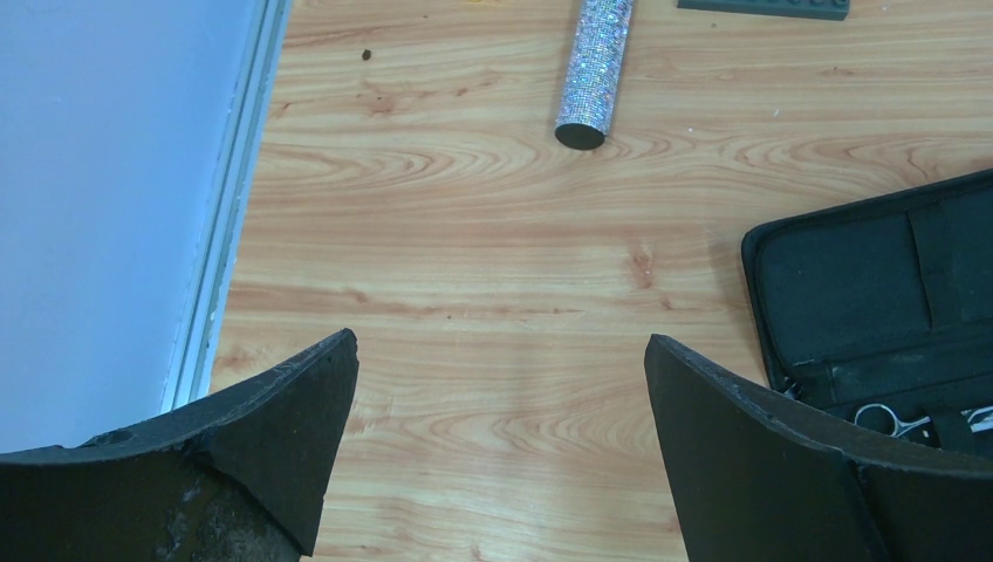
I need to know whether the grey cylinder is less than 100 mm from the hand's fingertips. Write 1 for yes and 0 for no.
0
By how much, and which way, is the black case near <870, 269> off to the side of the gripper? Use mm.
228 mm right, more or less.
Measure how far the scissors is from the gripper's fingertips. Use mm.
About 286 mm from the scissors.
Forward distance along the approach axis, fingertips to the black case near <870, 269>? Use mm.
Looks like 124 mm.
